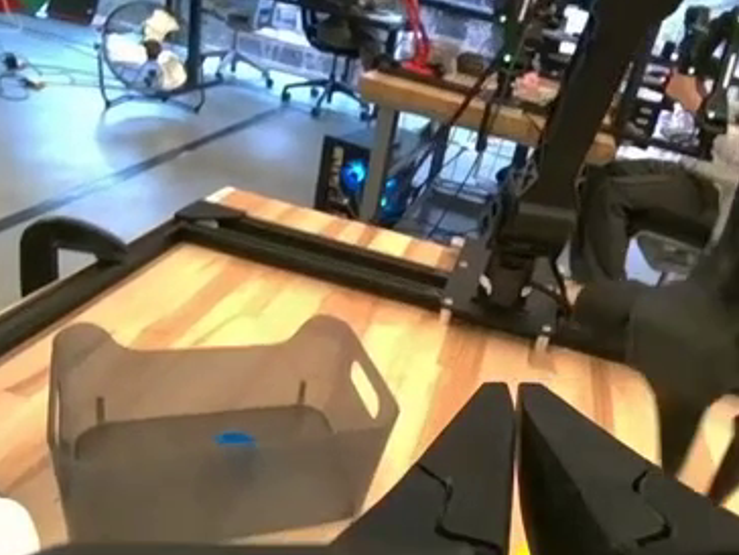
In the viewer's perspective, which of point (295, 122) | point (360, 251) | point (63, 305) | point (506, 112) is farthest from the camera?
point (295, 122)

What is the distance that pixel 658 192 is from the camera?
2212 mm

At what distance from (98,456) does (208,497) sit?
0.360 feet

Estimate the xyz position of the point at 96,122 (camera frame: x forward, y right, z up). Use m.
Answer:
(3.826, -1.472, 0.841)

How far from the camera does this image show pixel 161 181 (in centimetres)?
325.1

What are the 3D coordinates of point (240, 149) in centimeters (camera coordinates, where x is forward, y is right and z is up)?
(384.7, -70.8, 71.8)

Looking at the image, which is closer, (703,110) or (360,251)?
(360,251)

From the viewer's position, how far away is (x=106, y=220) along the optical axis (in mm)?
2779

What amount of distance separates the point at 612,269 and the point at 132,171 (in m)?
2.279

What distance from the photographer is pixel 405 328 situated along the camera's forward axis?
2.234 feet

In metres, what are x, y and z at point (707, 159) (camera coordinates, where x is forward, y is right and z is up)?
(2.061, 1.120, 0.393)

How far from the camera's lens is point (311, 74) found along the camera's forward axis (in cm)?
480.1

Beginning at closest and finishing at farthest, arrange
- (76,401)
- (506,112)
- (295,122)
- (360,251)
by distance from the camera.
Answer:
(76,401) < (360,251) < (506,112) < (295,122)

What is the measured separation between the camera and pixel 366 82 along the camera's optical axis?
6.537 feet

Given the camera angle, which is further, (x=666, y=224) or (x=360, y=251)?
(x=666, y=224)

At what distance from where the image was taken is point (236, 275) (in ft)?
2.370

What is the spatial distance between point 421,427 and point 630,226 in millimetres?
2018

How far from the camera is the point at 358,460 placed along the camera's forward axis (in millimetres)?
415

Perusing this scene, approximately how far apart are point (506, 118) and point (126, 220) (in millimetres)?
1654

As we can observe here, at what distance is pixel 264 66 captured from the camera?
4.856m

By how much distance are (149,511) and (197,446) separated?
9.8 cm

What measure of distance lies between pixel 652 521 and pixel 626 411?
23.53 inches

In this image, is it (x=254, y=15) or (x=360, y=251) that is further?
(x=254, y=15)
